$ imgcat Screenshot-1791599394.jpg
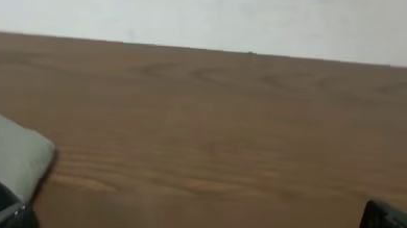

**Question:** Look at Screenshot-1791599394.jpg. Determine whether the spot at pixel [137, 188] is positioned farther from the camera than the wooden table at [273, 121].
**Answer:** no

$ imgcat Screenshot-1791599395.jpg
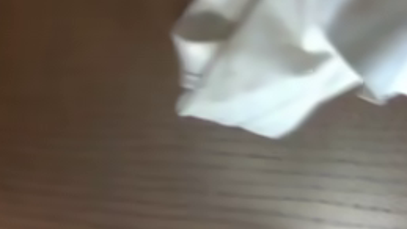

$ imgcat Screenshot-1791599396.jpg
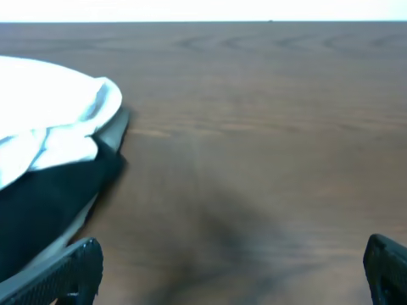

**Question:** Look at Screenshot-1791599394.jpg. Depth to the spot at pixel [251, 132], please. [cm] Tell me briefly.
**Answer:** 42.2 centimeters.

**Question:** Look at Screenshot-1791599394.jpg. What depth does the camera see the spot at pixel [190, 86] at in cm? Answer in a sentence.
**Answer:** Its depth is about 49.9 centimeters.

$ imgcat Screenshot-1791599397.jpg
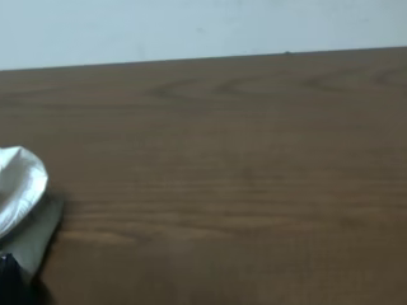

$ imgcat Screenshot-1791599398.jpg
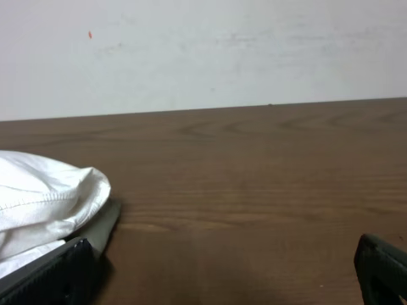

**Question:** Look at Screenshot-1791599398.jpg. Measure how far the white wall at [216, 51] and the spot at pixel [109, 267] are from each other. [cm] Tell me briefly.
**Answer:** Straight line: 43.2 centimeters.

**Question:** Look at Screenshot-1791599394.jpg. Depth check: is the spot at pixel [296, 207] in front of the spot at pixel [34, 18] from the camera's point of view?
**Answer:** yes

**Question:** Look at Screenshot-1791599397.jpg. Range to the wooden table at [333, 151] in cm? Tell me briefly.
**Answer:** Looks like 40.8 centimeters.

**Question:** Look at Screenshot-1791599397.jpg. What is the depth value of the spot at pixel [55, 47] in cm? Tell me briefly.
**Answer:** Looks like 58.4 centimeters.

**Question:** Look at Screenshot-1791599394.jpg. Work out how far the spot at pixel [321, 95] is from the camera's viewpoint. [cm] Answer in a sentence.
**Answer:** The spot at pixel [321, 95] sits about 52.7 centimeters away.

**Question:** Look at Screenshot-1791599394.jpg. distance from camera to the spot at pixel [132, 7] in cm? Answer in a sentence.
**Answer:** The camera is 56.3 centimeters from the spot at pixel [132, 7].

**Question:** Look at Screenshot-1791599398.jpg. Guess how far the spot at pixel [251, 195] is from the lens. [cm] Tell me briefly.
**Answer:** 36.4 centimeters from the camera.

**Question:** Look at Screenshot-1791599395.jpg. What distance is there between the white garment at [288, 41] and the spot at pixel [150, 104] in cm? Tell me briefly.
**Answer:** Around 8.2 centimeters, point to point.

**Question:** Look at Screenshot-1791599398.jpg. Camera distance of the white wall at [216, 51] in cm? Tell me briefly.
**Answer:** 54.9 centimeters or so.

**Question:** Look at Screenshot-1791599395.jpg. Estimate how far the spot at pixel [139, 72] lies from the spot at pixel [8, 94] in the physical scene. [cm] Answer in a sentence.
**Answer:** The distance is about 6.6 centimeters.

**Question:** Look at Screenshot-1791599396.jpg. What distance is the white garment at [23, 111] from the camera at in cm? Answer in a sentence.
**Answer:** It's roughly 26.5 centimeters from the lens.

